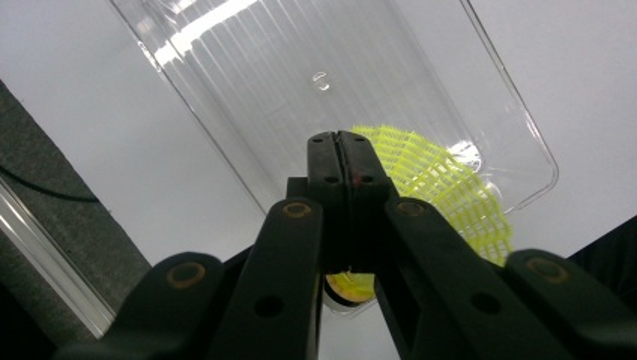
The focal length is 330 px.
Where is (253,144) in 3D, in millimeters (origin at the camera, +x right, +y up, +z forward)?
(-50, 27, 247)

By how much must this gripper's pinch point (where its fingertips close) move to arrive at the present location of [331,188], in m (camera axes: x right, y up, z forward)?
(-0.001, -0.007, -0.021)

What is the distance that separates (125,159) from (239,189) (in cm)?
8.7

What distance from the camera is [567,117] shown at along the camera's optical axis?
10.22 inches

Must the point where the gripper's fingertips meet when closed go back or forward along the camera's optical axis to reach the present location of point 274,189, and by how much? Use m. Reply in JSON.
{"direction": "forward", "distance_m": 0.146}

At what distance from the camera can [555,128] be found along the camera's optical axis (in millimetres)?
260

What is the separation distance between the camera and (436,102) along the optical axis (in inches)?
9.87

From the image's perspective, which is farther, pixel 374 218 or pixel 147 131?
pixel 147 131

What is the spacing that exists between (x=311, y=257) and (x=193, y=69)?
0.708 ft

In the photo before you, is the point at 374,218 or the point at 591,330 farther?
the point at 374,218

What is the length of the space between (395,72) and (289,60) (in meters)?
0.080

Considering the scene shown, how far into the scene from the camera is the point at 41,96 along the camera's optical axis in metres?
0.232

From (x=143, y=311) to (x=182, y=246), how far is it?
0.221 meters

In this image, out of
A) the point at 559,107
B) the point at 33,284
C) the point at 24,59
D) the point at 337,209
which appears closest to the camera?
the point at 337,209

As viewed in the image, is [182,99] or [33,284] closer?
[182,99]

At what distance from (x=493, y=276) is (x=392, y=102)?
8.13 inches

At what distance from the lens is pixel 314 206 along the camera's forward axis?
0.082 m

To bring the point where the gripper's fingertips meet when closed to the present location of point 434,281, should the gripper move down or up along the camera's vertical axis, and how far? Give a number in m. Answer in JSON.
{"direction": "down", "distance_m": 0.022}

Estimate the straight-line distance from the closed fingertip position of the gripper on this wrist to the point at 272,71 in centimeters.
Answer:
15.7

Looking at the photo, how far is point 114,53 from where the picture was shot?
0.231m

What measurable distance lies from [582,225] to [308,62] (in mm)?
266

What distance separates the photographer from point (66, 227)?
36.39 inches

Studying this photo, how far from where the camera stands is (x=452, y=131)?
10.05 inches

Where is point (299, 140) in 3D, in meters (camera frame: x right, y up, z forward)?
(-0.015, 0.031, 0.249)

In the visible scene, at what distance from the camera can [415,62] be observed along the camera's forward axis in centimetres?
24.5

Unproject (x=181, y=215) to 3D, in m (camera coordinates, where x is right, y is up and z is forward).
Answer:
(-0.107, -0.027, 0.252)

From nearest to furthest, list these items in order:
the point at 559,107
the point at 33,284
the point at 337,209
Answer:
the point at 337,209, the point at 559,107, the point at 33,284
